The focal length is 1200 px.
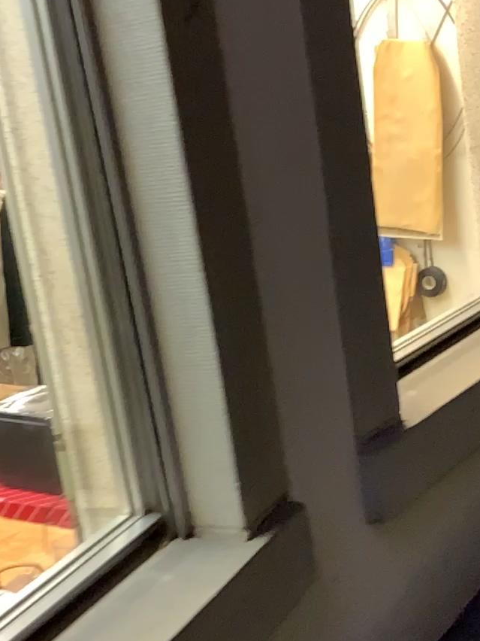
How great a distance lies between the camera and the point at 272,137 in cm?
184

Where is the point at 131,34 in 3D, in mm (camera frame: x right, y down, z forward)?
(-142, -373, 1583)

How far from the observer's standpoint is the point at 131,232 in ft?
5.53

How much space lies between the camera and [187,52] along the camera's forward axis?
1.65 m

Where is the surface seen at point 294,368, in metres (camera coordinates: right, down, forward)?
(0.09, 0.08, 1.89)

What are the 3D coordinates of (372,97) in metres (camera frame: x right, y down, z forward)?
(0.26, -0.43, 2.30)

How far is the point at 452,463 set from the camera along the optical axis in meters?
2.28

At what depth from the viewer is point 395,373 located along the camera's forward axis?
7.37ft

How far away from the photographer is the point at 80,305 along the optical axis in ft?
6.02

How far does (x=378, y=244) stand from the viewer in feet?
7.53

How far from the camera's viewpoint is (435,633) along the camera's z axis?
2.29 m

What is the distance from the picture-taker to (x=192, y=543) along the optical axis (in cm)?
176
